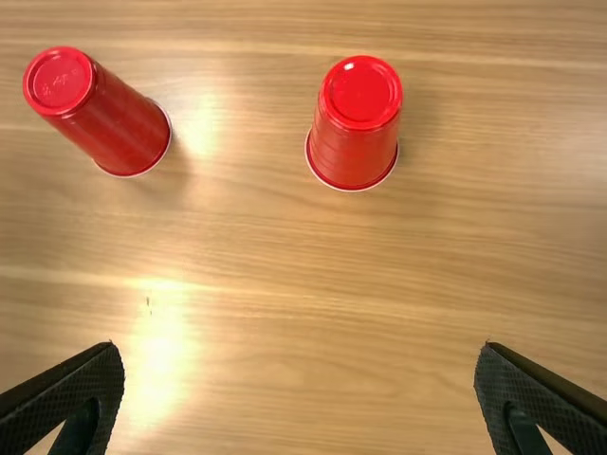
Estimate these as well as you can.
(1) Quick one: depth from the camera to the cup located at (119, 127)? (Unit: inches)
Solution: 13.4 inches.
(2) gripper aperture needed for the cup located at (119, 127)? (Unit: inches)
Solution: 2.8 inches.
